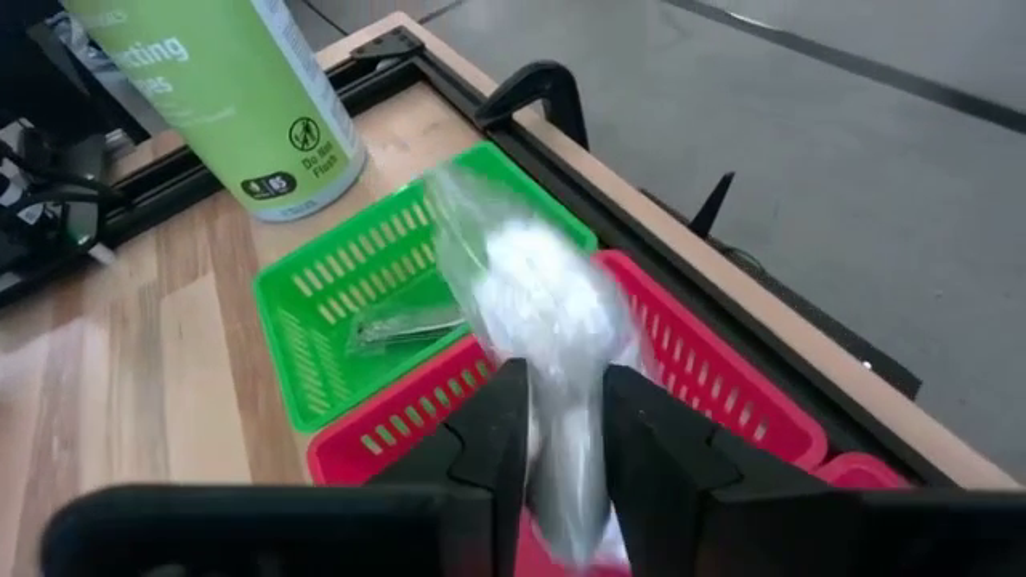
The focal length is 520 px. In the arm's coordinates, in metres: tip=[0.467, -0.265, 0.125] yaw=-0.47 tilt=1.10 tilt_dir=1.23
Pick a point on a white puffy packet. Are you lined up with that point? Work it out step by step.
White puffy packet: at (537, 329)
Where the gripper would land if it went straight down: (563, 377)
Gap right in the picture ≈ -0.003 m
Gap up in the picture ≈ 0.008 m
Picture right, in the arm's axes = (cos(yaw), sin(yaw)) = (cos(-0.47), sin(-0.47)) = (0.892, -0.453)
Picture up, in the arm's axes = (-sin(yaw), cos(yaw)) = (0.453, 0.892)
Move = gap right × picture right + gap up × picture up = -0.003 × (0.892, -0.453) + 0.008 × (0.453, 0.892) = (0.001, 0.008) m
Target = tip + move = (0.467, -0.265) + (0.001, 0.008) = (0.468, -0.257) m
Length of the move = √(0.001² + 0.008²) = 0.008 m
Lined up (within 0.02 m)? 0.008 < 0.02, so yes
